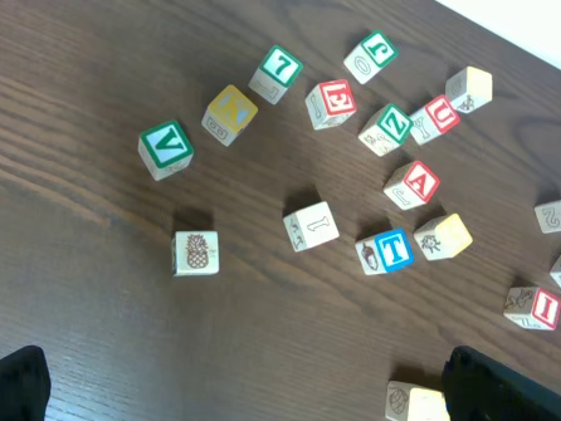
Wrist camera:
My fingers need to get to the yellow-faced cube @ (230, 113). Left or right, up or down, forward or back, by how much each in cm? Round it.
1cm to the left, 1cm up and 25cm forward
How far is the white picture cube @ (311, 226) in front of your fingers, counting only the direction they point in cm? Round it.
about 22cm
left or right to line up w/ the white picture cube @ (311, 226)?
right
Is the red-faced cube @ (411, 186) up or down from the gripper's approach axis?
down
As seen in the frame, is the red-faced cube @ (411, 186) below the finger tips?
no
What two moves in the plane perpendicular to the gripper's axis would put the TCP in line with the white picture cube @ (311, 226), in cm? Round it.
5cm to the right and 7cm down
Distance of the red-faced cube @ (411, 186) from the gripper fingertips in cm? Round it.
about 30cm
